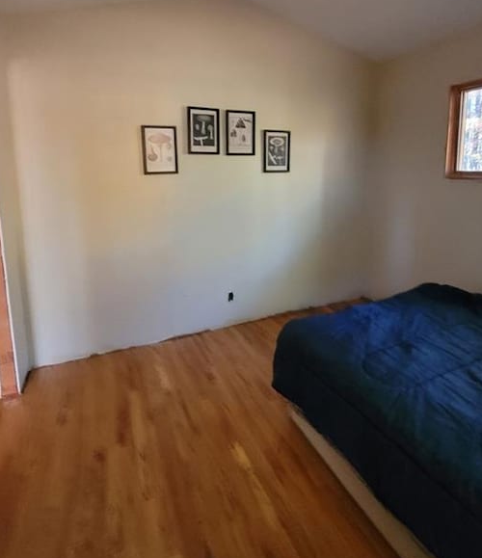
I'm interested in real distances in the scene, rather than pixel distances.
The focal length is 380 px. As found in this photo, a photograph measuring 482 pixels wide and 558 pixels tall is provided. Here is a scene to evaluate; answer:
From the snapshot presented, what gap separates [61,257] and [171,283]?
2.87ft

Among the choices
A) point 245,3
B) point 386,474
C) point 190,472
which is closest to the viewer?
point 386,474

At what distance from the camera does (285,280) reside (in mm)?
3788

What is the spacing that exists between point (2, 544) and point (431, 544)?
1.58 m

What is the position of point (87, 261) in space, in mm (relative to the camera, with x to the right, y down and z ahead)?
(-1157, -134, 2823)

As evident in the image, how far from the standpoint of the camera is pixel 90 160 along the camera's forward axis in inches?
105

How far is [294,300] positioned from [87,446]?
2.40 metres

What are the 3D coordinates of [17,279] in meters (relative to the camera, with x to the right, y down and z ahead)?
(-1.51, 0.00, 2.53)

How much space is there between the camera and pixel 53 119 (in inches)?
98.9

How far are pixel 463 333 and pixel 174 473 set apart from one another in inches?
67.6

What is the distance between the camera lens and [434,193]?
10.8ft

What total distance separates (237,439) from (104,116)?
2315mm

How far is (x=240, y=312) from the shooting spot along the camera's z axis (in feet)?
11.8

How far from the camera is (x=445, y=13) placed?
2628mm

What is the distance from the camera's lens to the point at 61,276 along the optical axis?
9.09ft

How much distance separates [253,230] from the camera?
3.46 metres

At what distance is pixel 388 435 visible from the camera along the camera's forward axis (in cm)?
146

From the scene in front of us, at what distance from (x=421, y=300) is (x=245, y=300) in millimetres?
1519

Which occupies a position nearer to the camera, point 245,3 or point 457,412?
point 457,412

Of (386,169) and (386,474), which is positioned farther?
(386,169)

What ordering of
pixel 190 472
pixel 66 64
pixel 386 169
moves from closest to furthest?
pixel 190 472, pixel 66 64, pixel 386 169

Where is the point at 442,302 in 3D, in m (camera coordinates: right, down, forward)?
(1.38, 0.15, 2.66)

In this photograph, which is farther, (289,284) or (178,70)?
(289,284)
